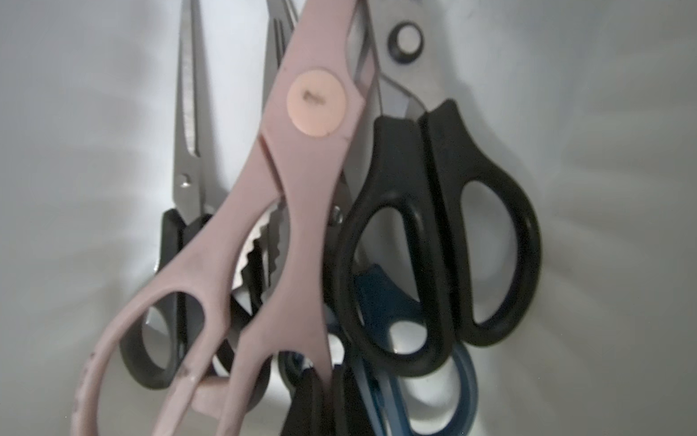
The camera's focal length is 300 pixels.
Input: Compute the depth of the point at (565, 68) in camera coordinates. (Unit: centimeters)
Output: It's about 9.8 cm away.
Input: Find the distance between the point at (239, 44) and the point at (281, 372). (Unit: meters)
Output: Around 0.103 m.
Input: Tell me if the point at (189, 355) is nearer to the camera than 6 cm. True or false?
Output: False
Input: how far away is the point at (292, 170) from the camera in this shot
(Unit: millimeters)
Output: I'd say 84 mm.
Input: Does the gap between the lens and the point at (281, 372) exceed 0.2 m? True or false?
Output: False
